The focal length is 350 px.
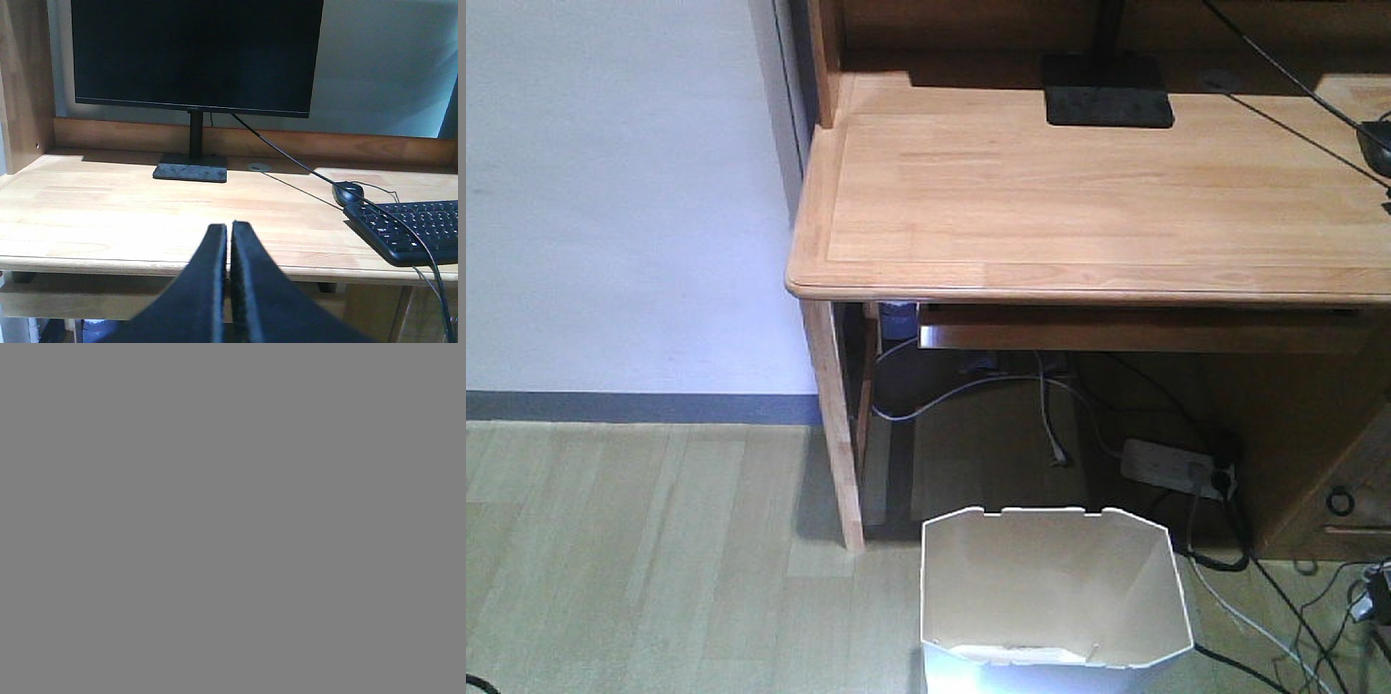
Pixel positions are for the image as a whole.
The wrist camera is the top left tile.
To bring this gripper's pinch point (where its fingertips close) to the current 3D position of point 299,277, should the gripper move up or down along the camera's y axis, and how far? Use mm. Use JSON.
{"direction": "down", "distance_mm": 143}

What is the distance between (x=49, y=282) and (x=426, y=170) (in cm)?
96.2

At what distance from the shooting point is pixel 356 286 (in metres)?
0.552

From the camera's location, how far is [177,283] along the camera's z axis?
0.249ft

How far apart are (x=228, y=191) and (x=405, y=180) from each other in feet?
1.578

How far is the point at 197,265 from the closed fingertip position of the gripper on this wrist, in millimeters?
33

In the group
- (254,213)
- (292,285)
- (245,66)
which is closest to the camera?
(292,285)

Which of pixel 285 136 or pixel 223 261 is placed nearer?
pixel 223 261

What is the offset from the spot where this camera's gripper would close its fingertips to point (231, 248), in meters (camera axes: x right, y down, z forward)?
(0.000, -0.003, -0.014)

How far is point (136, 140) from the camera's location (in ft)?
3.364

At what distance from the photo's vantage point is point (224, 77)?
0.803 m

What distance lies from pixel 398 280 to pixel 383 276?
2.5 cm

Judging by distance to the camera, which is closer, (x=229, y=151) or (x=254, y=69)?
(x=254, y=69)

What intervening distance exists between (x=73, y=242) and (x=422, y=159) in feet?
3.118

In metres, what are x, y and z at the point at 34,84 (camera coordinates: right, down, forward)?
(-0.475, -0.183, 0.858)

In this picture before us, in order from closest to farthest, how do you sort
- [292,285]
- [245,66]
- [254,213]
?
[292,285]
[254,213]
[245,66]

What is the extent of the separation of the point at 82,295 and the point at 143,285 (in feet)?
0.339

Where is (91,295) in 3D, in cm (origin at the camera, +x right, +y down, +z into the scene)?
(-21.9, 21.2, 55.9)

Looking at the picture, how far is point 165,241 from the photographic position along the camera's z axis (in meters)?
0.564

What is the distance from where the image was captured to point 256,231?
2.032 ft

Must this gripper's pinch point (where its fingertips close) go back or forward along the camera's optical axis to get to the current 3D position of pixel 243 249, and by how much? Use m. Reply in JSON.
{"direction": "back", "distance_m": 0.022}

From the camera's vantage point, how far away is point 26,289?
556mm

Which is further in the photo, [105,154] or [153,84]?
[105,154]

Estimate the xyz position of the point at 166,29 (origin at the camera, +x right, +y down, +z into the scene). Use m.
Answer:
(-0.142, -0.289, 0.782)

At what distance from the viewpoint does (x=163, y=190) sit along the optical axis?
0.746m

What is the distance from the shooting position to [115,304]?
1.866 ft

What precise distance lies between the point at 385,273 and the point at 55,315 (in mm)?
519
